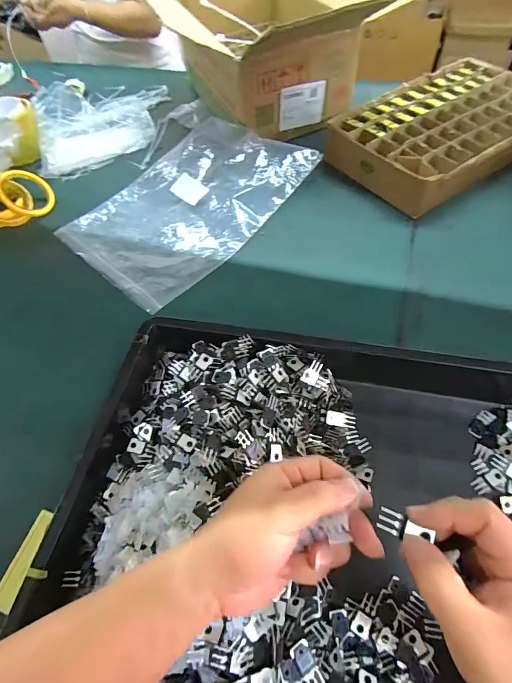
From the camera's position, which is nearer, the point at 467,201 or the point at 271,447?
the point at 271,447

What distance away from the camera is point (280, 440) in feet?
1.273

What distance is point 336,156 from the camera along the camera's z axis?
68.8cm

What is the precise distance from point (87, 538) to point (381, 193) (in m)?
0.670

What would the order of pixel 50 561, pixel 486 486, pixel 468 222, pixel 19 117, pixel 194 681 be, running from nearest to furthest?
pixel 194 681 < pixel 50 561 < pixel 486 486 < pixel 468 222 < pixel 19 117

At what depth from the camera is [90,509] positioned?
1.243 ft

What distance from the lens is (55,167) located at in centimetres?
78.7

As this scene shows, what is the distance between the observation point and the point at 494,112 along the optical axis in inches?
27.52

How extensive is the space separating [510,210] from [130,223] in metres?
0.700

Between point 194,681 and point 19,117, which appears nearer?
point 194,681

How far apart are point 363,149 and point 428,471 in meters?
0.543

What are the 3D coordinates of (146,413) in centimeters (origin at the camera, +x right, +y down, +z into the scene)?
(-13.4, 8.8, 44.5)

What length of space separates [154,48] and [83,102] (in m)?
0.581

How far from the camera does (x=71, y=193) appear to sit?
2.561ft

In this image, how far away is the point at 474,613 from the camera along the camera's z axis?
7.92 inches

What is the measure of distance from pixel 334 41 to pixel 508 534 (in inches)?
32.22

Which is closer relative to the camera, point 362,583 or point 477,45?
point 362,583

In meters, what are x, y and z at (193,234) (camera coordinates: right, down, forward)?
(-0.112, -0.192, 0.661)

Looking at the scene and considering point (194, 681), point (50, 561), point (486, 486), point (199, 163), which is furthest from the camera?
point (199, 163)

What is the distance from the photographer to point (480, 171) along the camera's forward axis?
0.615 meters

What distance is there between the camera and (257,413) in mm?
399

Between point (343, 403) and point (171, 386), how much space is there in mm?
214

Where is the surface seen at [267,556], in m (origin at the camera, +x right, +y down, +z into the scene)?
(0.007, 0.137, 0.233)
